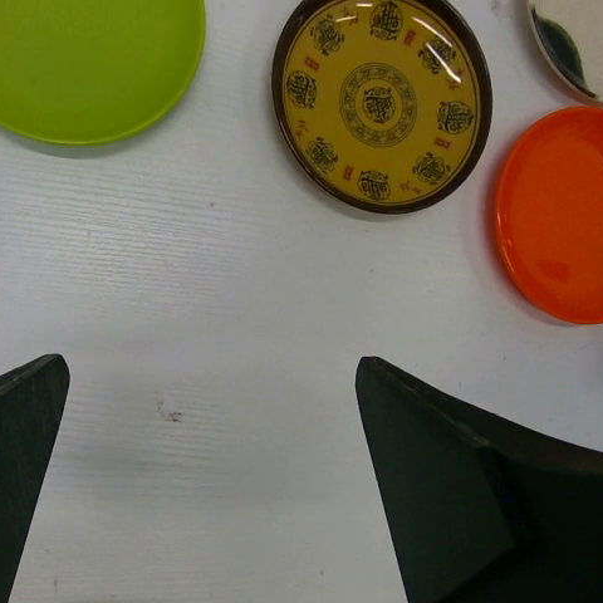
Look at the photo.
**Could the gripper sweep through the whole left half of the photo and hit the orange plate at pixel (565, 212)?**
No.

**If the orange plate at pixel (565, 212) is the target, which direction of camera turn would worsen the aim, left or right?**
Left.

